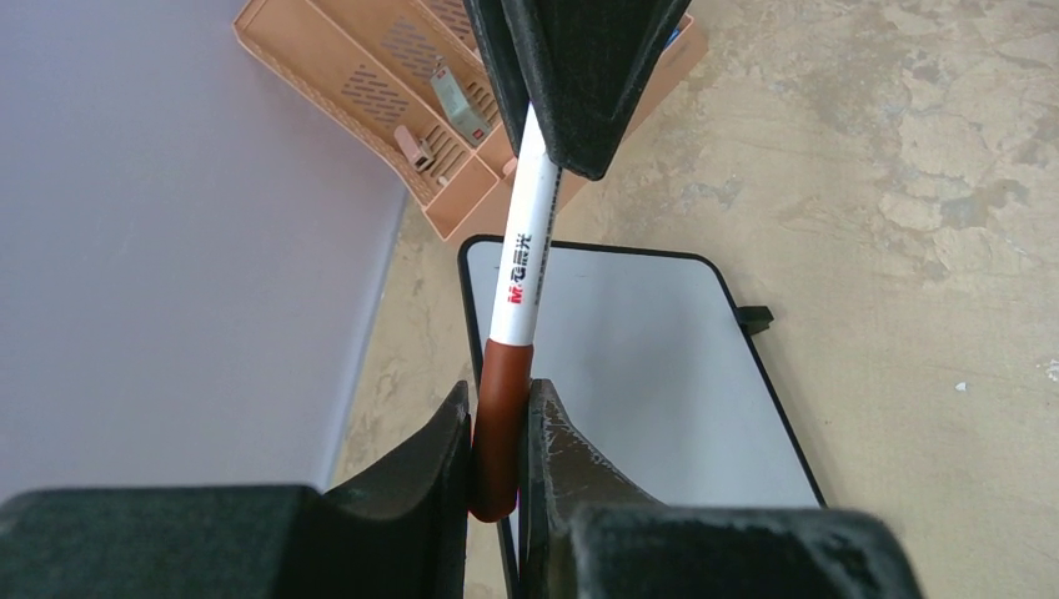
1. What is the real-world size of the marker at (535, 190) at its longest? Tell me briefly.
Somewhere around 8.7 cm.
